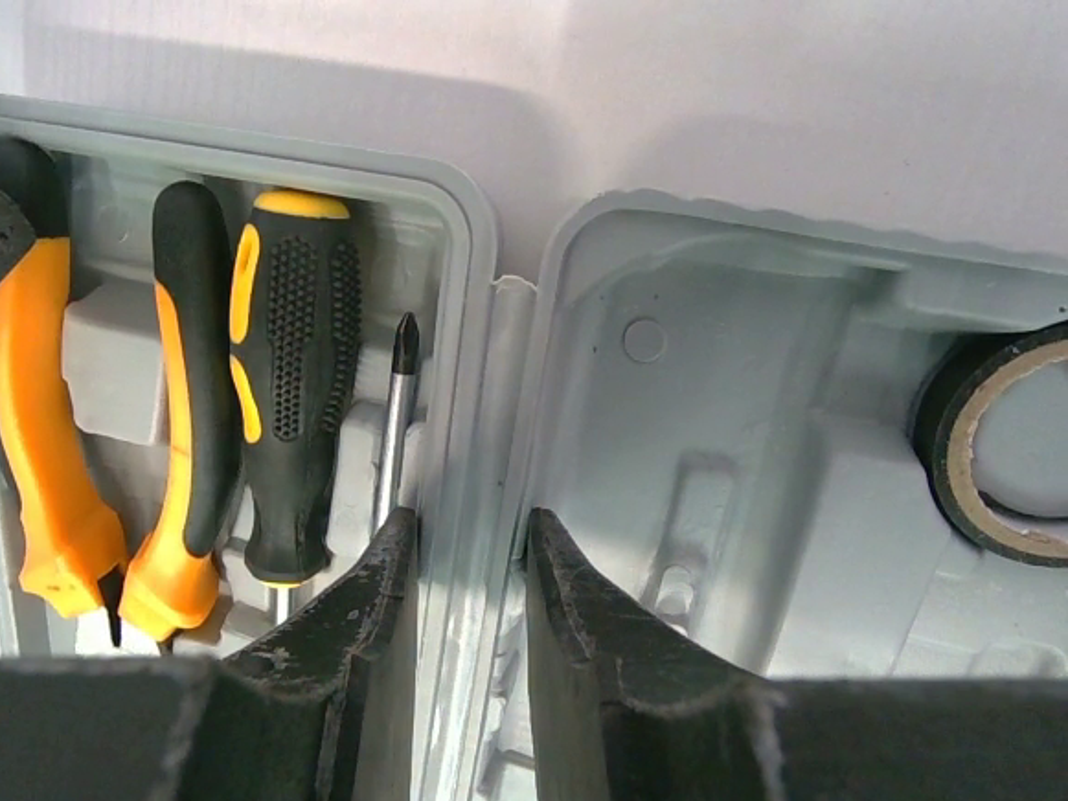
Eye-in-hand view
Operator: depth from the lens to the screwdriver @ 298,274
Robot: 128 mm.
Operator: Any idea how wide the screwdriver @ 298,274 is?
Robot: 22 mm.
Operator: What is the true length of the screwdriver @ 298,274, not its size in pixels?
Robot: 82 mm.
